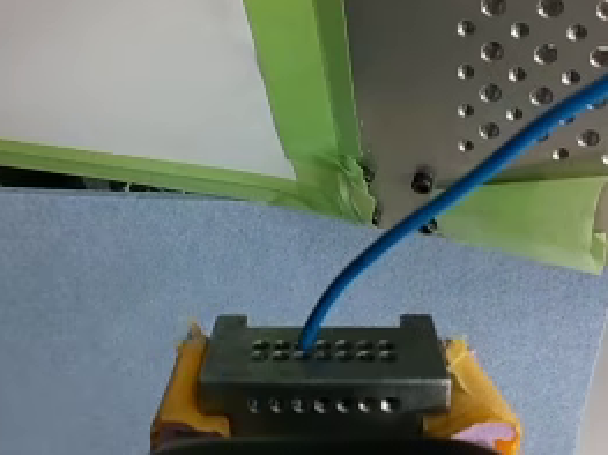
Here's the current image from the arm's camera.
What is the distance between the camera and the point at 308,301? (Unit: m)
It's roughly 0.462 metres from the lens.
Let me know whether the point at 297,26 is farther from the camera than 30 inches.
nope
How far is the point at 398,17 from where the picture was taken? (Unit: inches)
Close to 11.0 inches.
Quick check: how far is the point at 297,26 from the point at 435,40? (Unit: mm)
That's roughly 59 millimetres.
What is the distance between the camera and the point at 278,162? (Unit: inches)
Somewhere near 14.8 inches.
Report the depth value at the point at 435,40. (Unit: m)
0.282 metres, roughly.
